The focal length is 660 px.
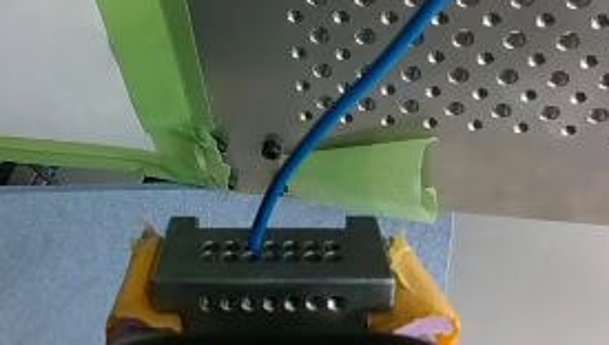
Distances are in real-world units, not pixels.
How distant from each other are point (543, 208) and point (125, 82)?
23.1cm

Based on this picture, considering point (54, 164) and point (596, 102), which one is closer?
point (596, 102)

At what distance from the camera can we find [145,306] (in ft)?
0.365

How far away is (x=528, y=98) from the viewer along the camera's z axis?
309 millimetres

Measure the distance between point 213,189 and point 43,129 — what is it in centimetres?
10.9

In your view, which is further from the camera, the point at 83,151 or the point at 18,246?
the point at 18,246

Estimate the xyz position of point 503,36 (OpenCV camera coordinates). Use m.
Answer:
(0.083, -0.057, 0.285)

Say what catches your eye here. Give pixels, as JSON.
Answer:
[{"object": "blue cable", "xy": [406, 27]}]

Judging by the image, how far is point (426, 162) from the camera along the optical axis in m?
0.352

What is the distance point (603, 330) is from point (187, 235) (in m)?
0.602

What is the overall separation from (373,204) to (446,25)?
11.2cm

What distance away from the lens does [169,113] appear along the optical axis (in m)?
0.357

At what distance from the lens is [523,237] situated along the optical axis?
1.801 ft

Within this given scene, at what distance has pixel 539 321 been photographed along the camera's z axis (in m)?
0.643

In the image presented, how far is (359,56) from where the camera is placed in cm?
30.5

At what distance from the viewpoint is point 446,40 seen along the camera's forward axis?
11.44 inches

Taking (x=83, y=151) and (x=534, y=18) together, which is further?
(x=83, y=151)

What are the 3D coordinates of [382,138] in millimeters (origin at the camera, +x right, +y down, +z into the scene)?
(39, -18, 343)
